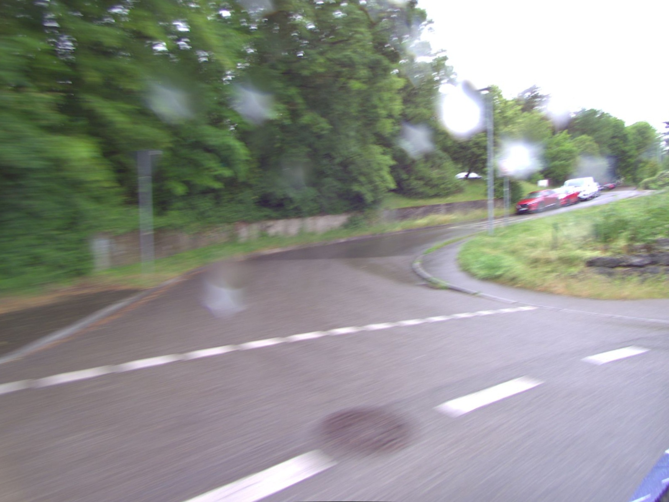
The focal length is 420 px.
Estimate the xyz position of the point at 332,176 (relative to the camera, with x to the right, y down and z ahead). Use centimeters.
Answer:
(-9, -420, 2426)

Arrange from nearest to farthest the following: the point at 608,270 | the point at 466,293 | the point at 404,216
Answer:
the point at 466,293
the point at 608,270
the point at 404,216

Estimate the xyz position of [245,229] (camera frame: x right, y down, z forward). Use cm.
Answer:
(-402, -93, 1896)

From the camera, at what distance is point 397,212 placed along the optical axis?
1079 inches

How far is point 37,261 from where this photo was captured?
26.8 ft

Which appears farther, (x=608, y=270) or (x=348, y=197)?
(x=348, y=197)

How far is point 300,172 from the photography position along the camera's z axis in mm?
23656

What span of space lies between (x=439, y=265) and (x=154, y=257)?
355 inches

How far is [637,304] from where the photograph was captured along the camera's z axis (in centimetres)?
960

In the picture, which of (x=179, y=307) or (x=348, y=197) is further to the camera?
(x=348, y=197)

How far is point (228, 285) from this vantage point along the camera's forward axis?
9848 millimetres

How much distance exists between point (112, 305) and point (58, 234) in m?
2.81

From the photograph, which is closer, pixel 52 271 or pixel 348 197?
pixel 52 271

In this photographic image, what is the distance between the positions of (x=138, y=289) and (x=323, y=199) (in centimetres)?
1610

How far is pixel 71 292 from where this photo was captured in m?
7.99

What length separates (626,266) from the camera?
11.6m

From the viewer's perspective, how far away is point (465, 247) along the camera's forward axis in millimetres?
14672

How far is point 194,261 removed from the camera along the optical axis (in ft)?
42.3

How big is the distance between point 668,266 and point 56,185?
621 inches

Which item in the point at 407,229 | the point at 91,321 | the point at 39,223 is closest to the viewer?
the point at 91,321

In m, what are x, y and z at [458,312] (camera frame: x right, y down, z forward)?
(2.38, 1.13, 7.93)

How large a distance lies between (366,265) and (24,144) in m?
9.88

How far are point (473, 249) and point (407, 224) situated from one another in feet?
39.1
